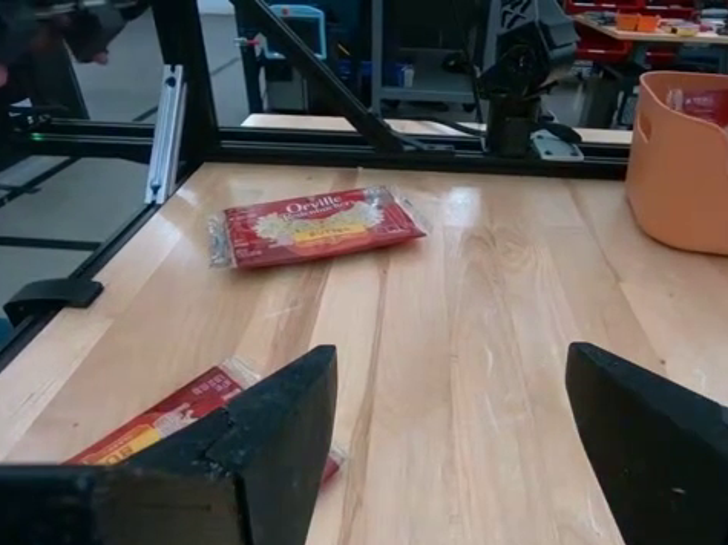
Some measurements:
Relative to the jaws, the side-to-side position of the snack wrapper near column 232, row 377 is 110 millimeters to the left.
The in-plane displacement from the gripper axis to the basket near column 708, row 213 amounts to 239 millimeters to the right and 37 millimeters down.
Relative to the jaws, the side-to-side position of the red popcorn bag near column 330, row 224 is 73 millimeters to the left.
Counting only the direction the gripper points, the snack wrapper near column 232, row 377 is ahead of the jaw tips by 153 millimeters.
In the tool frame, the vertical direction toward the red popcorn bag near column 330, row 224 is down.
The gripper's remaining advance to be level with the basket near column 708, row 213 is 300 millimeters.
